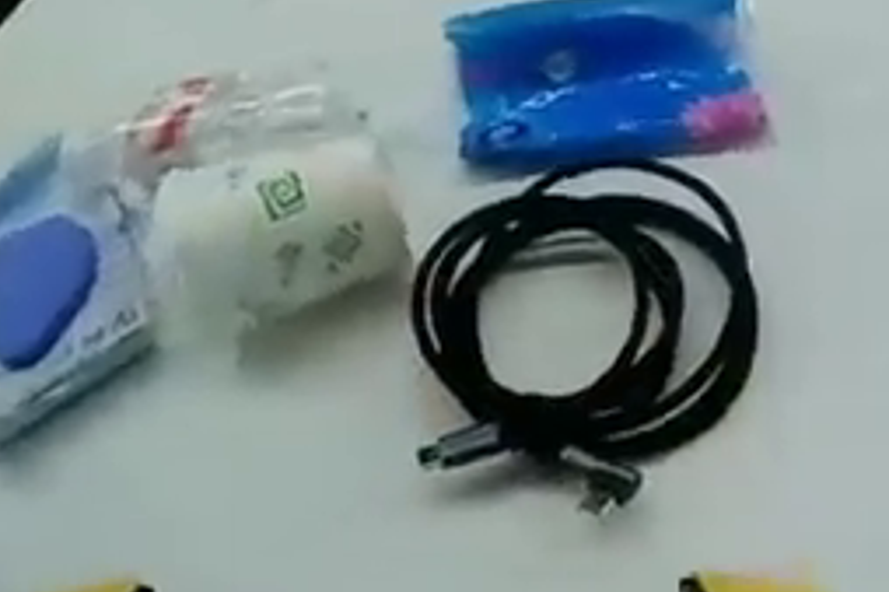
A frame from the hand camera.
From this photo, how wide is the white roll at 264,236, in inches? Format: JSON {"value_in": 2.3}
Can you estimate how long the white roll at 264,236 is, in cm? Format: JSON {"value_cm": 8.8}
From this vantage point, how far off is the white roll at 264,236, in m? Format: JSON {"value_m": 0.251}
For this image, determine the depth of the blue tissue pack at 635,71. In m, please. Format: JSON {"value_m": 0.297}
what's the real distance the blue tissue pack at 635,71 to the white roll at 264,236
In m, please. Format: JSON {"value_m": 0.170}
